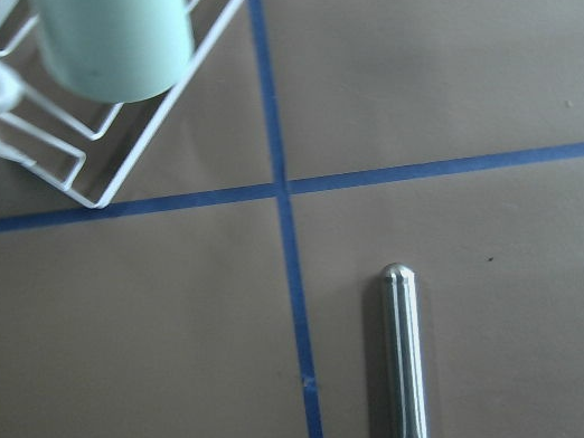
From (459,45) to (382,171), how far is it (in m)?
0.10

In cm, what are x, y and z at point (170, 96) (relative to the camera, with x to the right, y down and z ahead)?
(-8.2, -8.3, 35.3)

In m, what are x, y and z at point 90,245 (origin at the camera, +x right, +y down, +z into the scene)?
(-0.136, 0.018, 0.349)

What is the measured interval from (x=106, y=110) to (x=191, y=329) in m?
0.16

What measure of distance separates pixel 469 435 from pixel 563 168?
7.65 inches

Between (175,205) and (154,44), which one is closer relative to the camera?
(154,44)

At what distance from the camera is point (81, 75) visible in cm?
24.7

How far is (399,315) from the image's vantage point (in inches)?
13.68

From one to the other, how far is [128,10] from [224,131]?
13.9 cm

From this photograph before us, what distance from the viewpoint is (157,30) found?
0.24 metres

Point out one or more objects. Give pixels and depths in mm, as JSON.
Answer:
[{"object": "steel muddler rod", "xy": [404, 382], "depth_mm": 345}]

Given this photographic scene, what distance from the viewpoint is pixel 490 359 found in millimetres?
354

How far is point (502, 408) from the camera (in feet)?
1.16

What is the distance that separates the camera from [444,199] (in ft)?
1.17

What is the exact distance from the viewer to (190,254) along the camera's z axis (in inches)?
13.81

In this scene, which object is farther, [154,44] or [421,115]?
[421,115]

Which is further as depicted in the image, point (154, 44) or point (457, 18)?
point (457, 18)

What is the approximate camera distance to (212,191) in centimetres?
35.3
